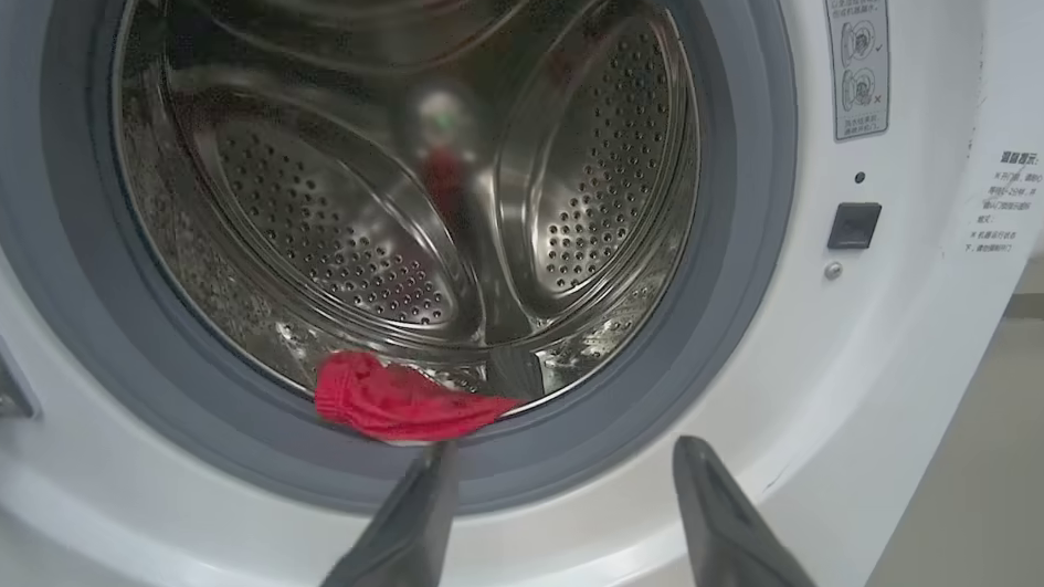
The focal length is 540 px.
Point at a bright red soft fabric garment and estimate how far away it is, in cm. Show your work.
Position in the image: (375, 397)
Endpoints: (318, 379), (477, 429)
Apparent size = √((477 - 318)² + (429 - 379)²) = 167 px
Actual size ≈ 9.9 cm
Depth = focal length × actual size / apparent size = 540 × 9.9 / 167 = 32.0 cm
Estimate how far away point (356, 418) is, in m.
0.312
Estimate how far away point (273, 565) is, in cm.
30.4
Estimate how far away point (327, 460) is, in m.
0.287
